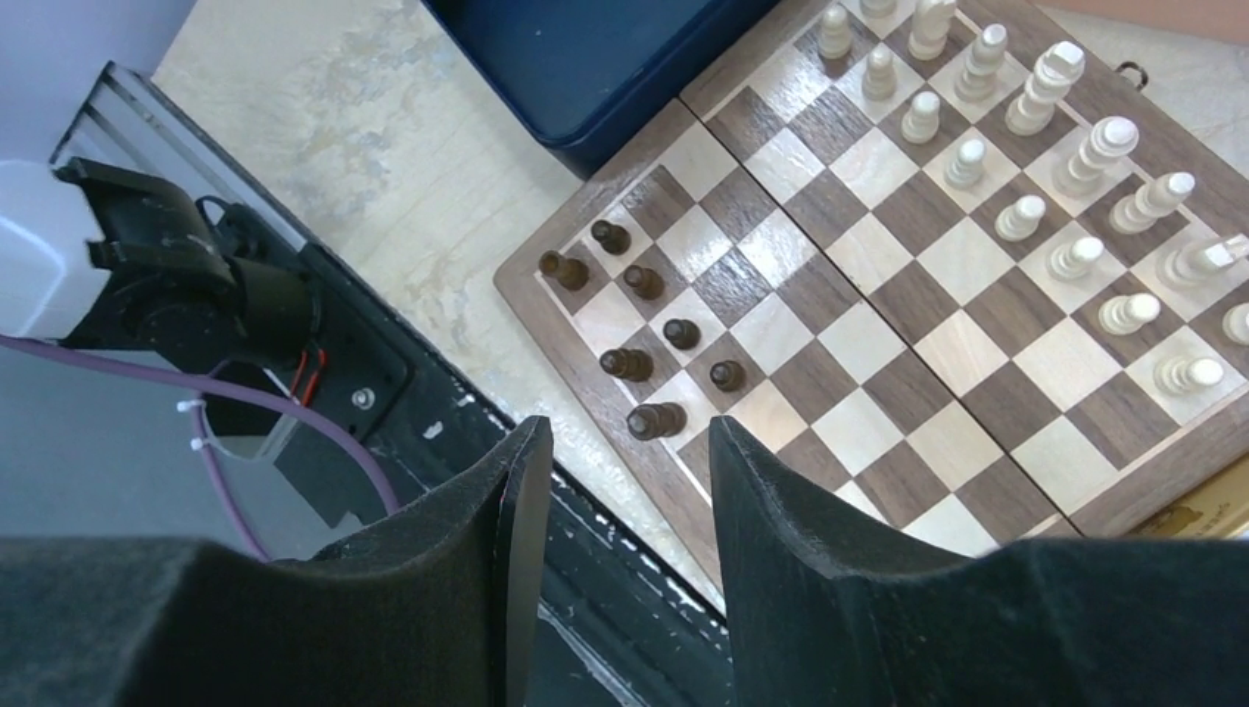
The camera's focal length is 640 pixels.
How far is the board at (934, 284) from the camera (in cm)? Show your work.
Physical span ≈ 28.4 cm
Edge pixels: (651, 495), (1163, 115)
Apparent span = √((1163 - 651)² + (495 - 115)²) = 638 px
Distance from the camera = focal length · physical span / apparent span = 640 · 28.4 / 638 = 28.5 cm
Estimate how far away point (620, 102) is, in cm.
31.9
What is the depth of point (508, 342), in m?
0.386
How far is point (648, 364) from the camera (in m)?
0.328
